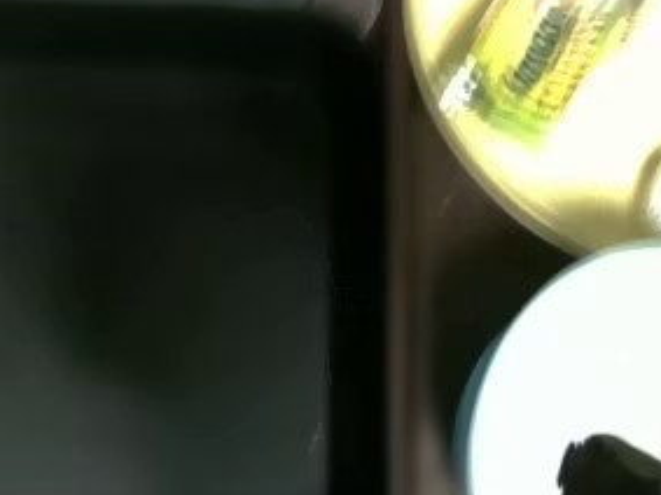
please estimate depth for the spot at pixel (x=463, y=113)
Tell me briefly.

26.3 centimeters or so.

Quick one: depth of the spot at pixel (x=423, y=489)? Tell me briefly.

Close to 25.2 centimeters.

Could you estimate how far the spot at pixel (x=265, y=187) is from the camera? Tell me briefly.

It's roughly 25.7 centimeters from the lens.

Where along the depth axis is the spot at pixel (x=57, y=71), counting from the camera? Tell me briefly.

Somewhere near 24.8 centimeters.

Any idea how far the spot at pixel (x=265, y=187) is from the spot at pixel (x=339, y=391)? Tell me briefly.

Estimated: 7.1 centimeters.

